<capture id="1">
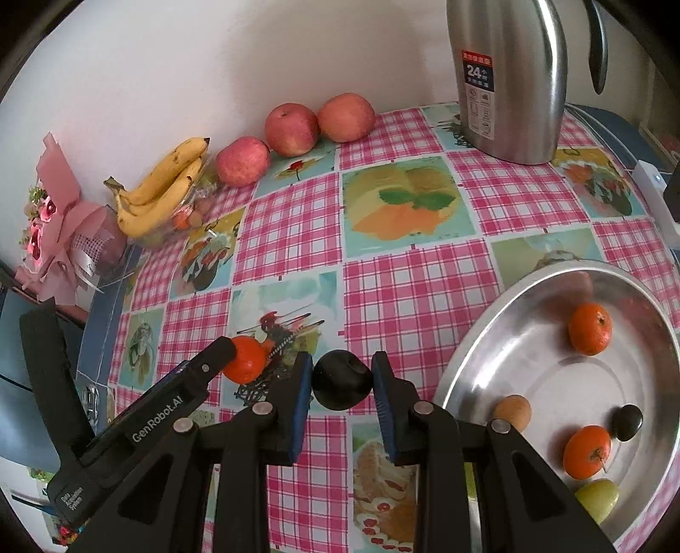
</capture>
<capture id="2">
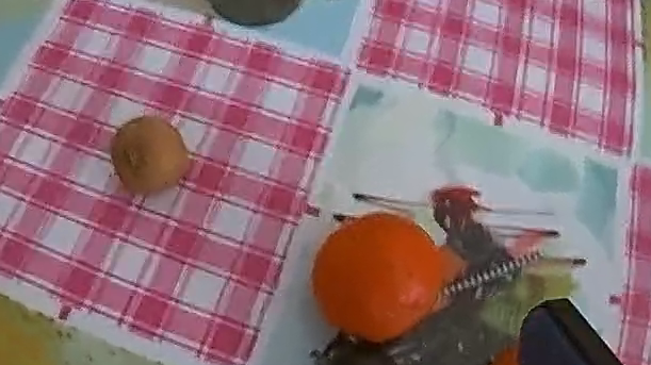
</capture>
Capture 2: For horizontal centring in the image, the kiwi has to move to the right.
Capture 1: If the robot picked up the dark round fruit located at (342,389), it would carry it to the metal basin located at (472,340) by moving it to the right in the frame.
